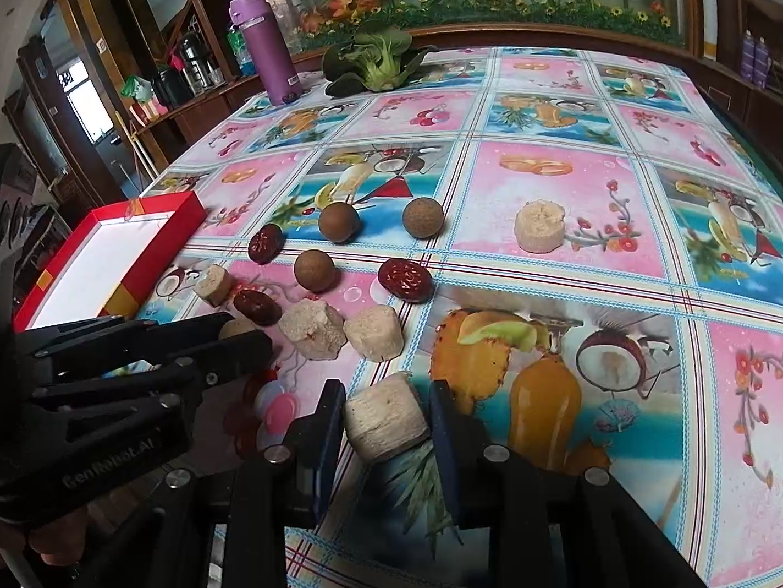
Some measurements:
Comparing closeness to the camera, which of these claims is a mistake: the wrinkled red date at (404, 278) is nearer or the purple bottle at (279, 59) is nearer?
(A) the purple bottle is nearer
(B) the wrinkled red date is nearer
(A)
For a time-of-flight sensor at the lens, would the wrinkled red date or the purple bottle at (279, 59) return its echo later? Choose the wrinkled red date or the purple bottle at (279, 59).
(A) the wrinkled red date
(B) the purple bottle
(B)
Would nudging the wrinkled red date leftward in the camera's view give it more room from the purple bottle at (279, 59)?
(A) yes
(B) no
(B)
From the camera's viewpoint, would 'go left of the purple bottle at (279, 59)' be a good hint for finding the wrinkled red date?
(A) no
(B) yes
(A)
